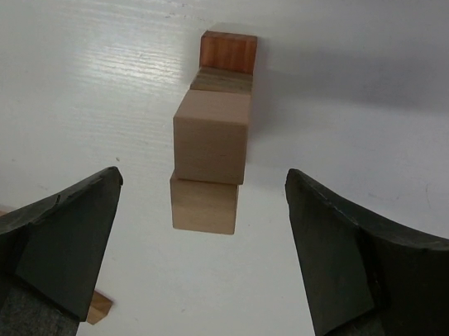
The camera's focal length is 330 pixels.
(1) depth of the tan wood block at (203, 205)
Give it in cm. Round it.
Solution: Maybe 15 cm.
